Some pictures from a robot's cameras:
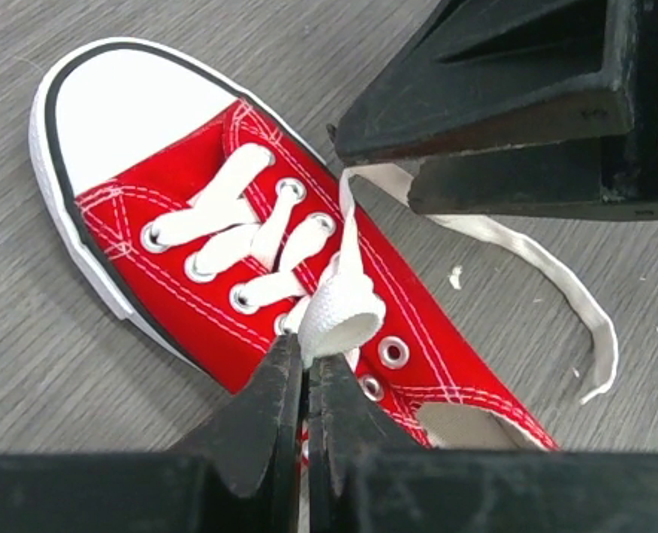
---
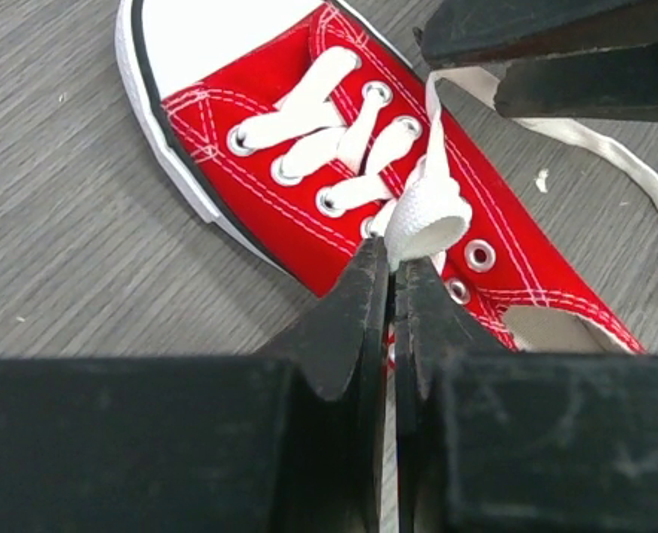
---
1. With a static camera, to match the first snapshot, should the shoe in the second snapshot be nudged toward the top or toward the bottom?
toward the bottom
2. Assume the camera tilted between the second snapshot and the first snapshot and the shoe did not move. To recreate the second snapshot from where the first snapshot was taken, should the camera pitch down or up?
down
